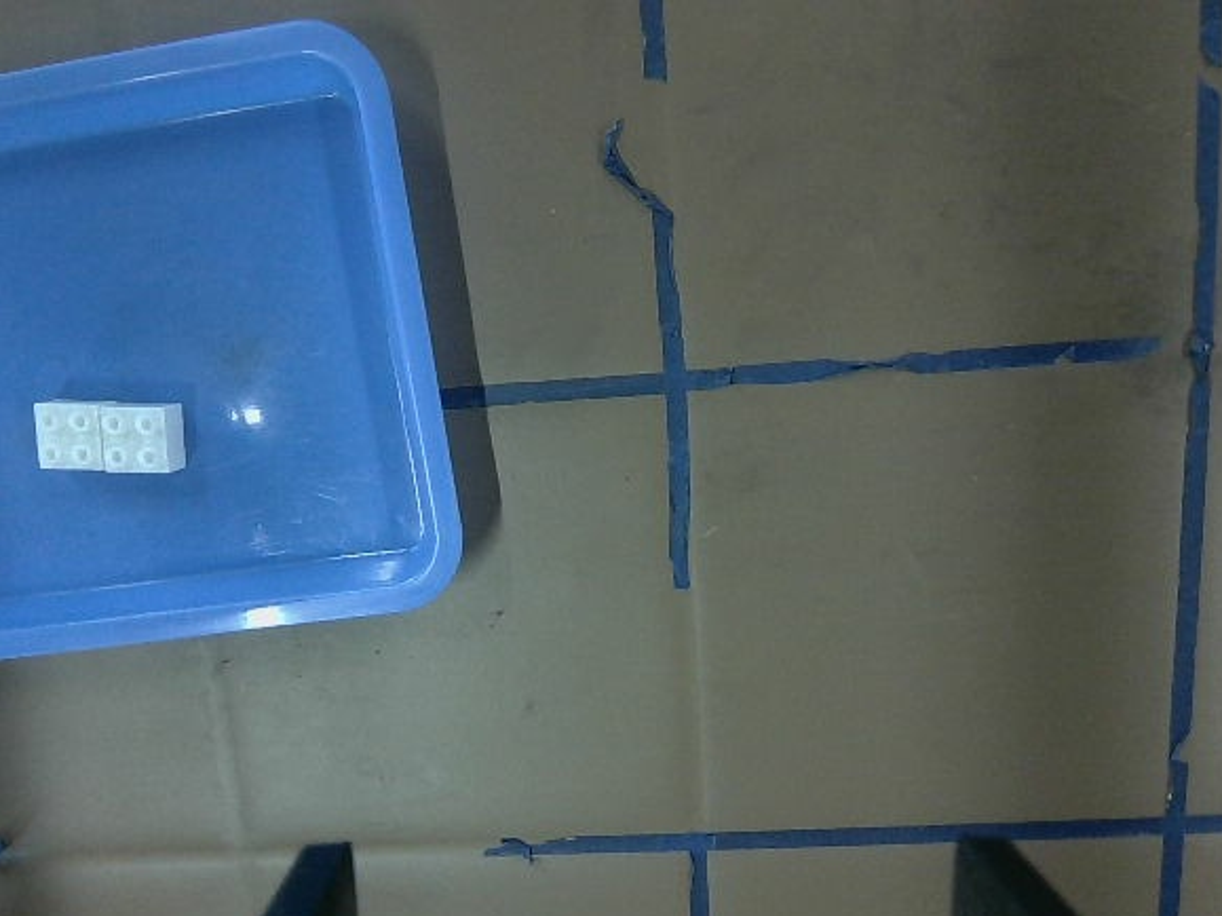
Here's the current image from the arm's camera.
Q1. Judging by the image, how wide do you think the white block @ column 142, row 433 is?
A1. 3.7 cm.

